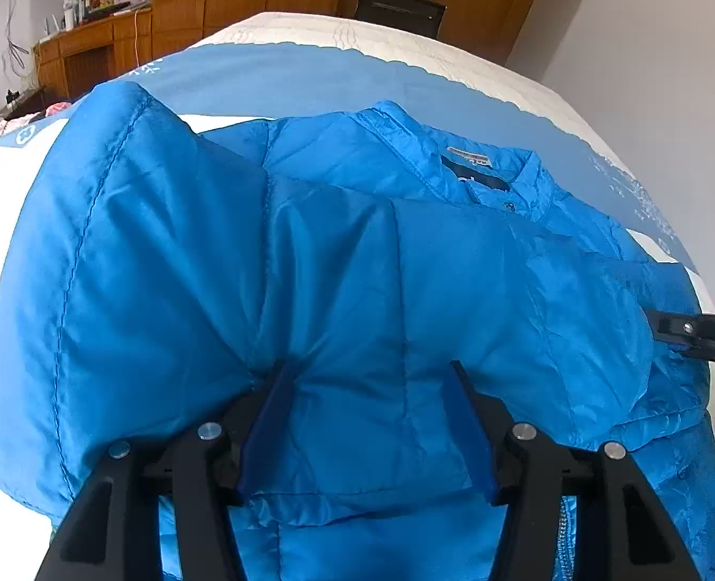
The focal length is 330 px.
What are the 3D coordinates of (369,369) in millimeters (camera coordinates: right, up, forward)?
(4, -28, 113)

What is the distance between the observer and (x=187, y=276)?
9.2 cm

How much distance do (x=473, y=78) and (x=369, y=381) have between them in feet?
2.081

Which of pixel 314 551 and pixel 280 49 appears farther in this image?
pixel 280 49

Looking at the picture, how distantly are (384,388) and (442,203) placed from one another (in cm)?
9.3

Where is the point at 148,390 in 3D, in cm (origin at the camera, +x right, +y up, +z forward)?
(-5.7, -2.7, 7.2)

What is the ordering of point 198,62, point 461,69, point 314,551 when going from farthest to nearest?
point 461,69 > point 198,62 > point 314,551

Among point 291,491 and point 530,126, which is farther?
point 530,126

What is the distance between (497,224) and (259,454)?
14.5 centimetres

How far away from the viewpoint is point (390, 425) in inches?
4.10

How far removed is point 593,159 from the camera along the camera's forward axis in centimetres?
42.9

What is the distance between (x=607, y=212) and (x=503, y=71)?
0.637 m

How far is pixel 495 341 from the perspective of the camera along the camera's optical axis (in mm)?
126

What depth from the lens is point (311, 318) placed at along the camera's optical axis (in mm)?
115

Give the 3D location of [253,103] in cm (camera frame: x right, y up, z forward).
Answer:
(-9.7, 17.1, 25.2)

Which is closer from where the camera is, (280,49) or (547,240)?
(547,240)

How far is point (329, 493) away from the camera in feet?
0.289

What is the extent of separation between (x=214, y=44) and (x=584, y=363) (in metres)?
0.578

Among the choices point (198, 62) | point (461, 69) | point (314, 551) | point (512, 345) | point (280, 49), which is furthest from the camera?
point (461, 69)

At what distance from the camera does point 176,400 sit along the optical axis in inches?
3.05

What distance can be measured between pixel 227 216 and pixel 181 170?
0.080ft

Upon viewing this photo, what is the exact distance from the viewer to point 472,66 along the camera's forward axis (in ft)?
1.933

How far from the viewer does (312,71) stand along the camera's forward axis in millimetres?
325
